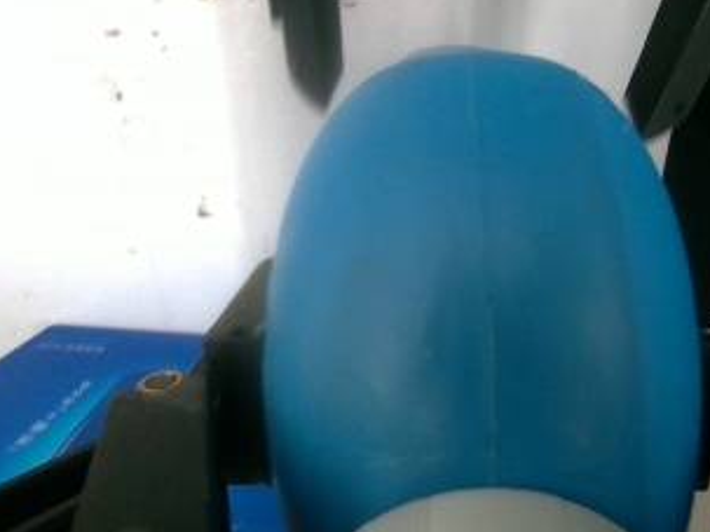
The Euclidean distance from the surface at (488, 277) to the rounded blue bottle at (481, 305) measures 0.004 metres.
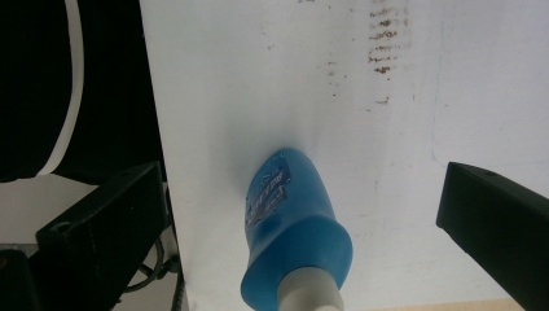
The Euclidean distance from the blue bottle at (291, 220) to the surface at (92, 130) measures 0.316 metres.
